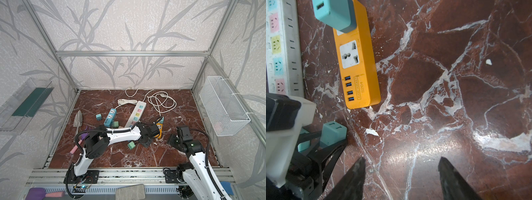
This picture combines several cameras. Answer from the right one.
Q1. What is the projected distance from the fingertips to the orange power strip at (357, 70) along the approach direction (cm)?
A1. 11.7 cm

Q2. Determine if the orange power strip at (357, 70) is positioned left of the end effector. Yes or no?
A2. yes

